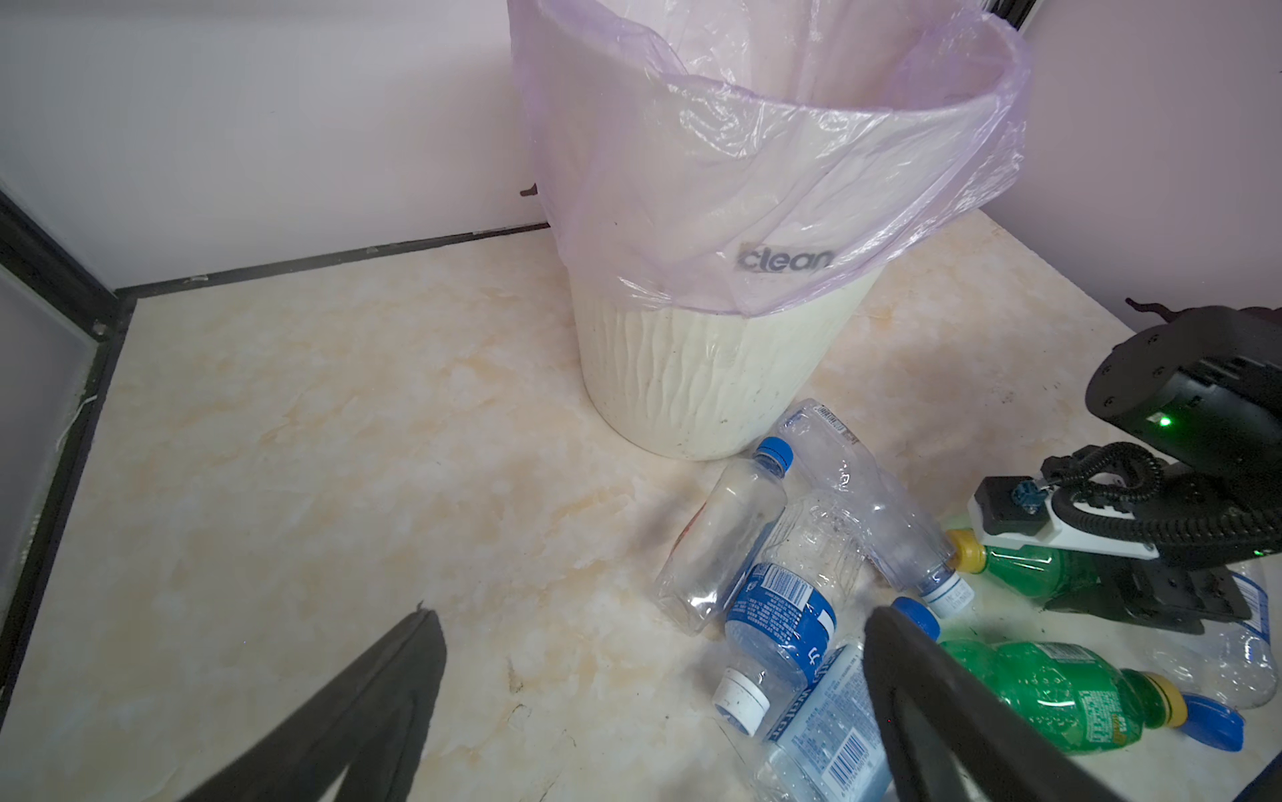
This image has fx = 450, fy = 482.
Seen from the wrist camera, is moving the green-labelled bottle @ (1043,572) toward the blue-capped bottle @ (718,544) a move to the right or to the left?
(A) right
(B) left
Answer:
(B) left
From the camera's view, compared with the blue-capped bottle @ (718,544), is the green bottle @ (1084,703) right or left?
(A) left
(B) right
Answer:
(B) right
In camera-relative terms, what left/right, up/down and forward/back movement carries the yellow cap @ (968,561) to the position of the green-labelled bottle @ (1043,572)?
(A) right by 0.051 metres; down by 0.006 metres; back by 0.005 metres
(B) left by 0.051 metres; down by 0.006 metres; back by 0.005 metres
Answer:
(A) right by 0.051 metres; down by 0.006 metres; back by 0.005 metres
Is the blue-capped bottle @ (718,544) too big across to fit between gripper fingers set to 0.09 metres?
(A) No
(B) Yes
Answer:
(A) No
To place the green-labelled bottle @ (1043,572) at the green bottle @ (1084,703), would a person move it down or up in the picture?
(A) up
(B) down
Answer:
(B) down
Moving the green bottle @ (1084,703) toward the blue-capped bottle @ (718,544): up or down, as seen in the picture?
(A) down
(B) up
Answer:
(B) up
